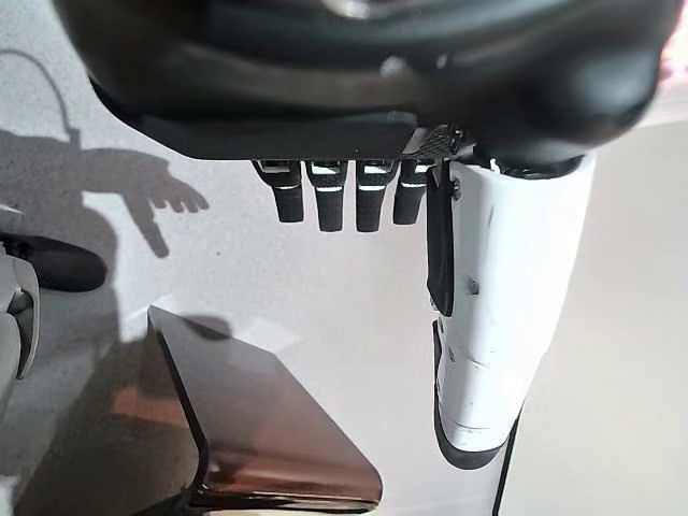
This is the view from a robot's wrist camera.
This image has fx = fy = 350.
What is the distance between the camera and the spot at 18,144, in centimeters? About 47 cm from the camera.
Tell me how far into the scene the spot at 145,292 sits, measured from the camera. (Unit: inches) It's roughly 23 in from the lens.
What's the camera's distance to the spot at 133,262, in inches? Close to 22 in.
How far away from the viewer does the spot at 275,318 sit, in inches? Maybe 29 in.
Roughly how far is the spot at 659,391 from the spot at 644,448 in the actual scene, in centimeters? They're about 18 cm apart.
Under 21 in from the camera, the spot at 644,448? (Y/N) N
